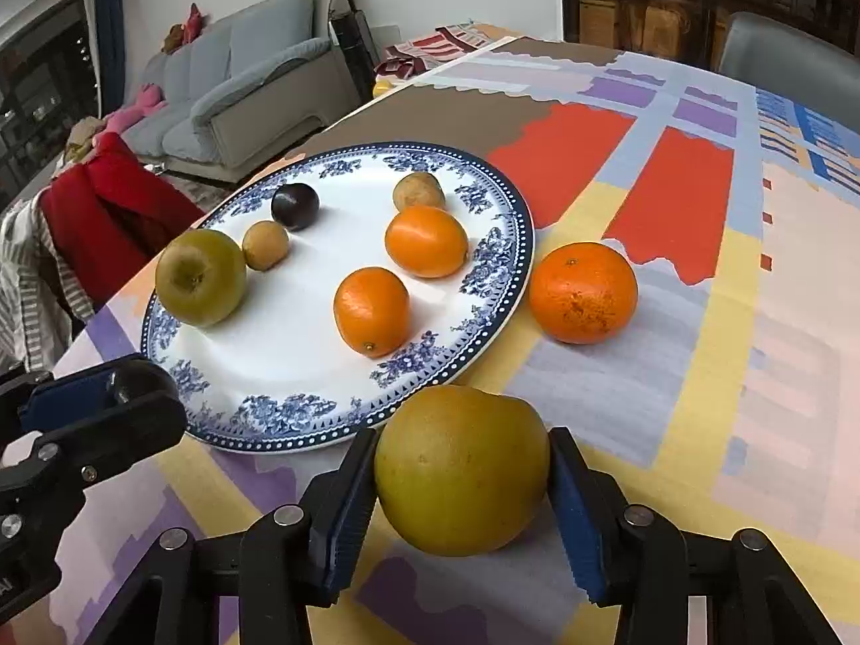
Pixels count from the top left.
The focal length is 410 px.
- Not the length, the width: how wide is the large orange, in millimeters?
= 41
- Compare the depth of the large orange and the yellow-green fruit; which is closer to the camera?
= yellow-green fruit
